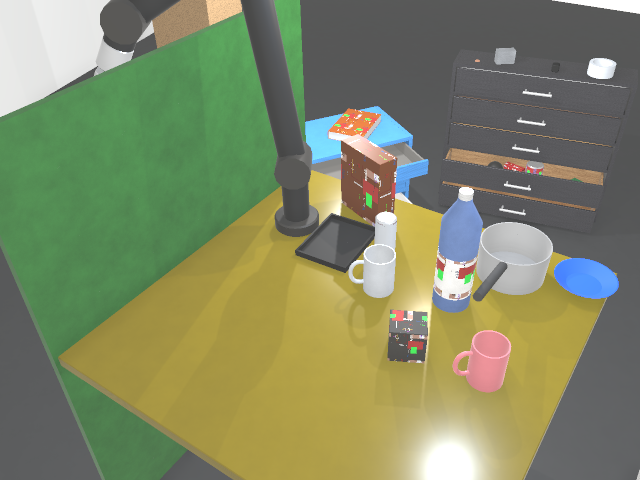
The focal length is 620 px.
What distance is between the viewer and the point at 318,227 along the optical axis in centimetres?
169.6

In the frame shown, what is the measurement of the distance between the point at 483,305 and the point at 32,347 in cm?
170.8

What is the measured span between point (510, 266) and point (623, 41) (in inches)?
155.47

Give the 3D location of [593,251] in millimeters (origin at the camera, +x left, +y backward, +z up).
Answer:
(-1183, -2681, -50)

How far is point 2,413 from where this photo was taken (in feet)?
6.831

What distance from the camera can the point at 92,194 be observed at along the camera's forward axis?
129.9cm

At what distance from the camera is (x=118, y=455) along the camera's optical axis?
1.668m

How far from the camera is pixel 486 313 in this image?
56.85 inches

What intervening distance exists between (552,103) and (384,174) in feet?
4.340

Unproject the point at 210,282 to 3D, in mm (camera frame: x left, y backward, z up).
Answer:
(274, -1553, -106)

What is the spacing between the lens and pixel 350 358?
1.346 meters

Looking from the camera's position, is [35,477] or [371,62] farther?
[371,62]

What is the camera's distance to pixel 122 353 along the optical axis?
1.373 m

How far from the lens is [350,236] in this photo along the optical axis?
1.683 meters

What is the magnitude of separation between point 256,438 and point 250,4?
0.902m

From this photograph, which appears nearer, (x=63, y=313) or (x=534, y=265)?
(x=63, y=313)

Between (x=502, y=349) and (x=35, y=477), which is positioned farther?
(x=35, y=477)
